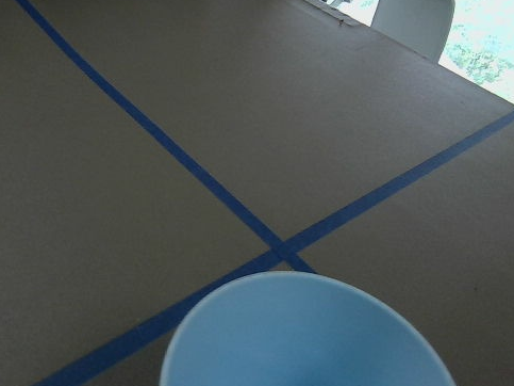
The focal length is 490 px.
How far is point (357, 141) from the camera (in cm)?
39.7
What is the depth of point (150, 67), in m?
0.413
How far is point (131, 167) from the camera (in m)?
0.305
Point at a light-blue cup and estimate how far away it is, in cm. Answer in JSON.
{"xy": [285, 344], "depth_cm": 16.4}
